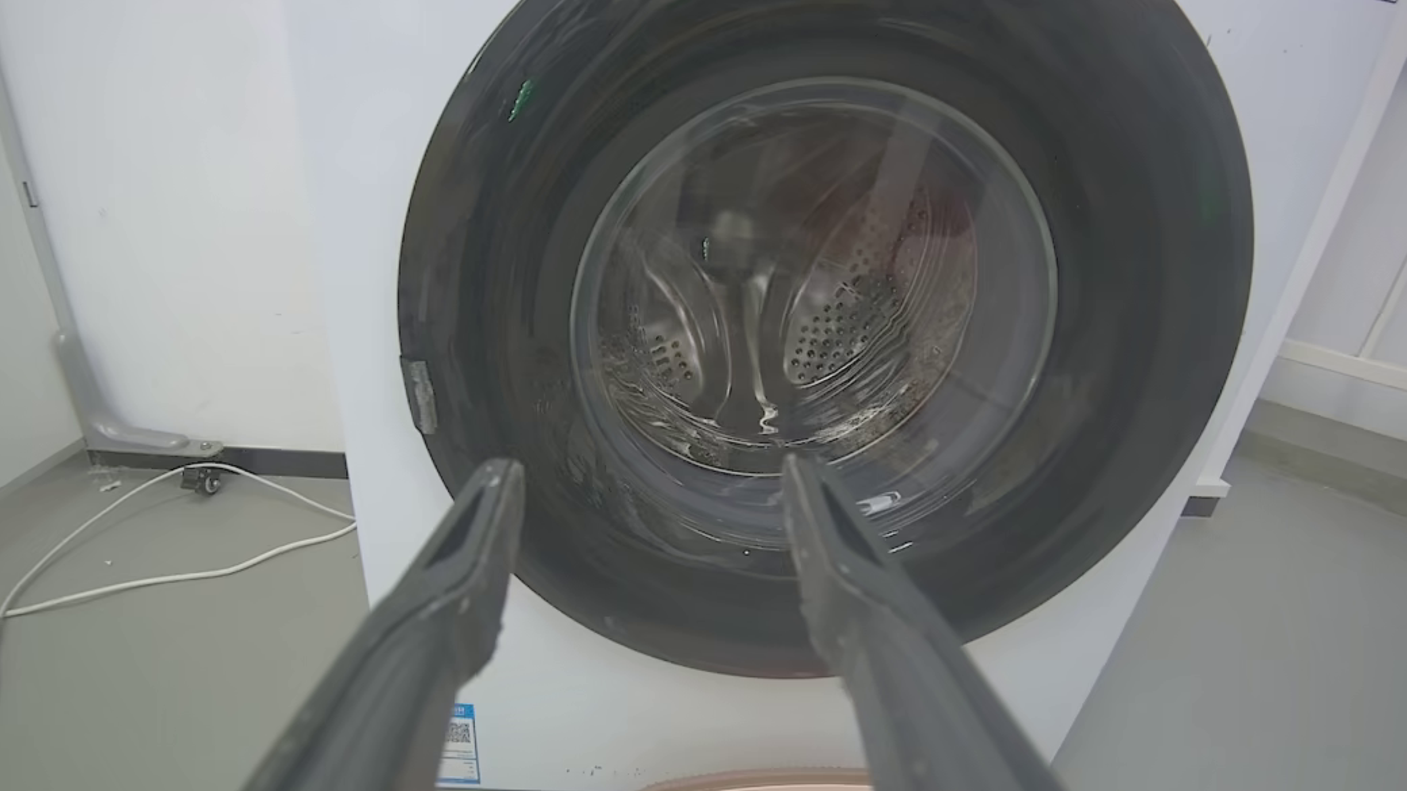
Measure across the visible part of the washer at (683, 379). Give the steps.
Real size ≈ 54.5 cm
Opposite edges: (340, 379), (1226, 379)
Size in the image = 1226 − 340 = 886 px
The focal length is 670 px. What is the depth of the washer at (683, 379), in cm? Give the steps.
Depth = focal length × real size ÷ size in the image = 670 × 54.5 ÷ 886 = 41.2 cm
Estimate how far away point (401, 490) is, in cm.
47.0
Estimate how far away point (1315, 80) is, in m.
0.352
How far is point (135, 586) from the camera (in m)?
0.885
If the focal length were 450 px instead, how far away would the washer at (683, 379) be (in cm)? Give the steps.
Depth = focal length × real size ÷ size in the image = 450 × 54.5 ÷ 886 = 27.7 cm
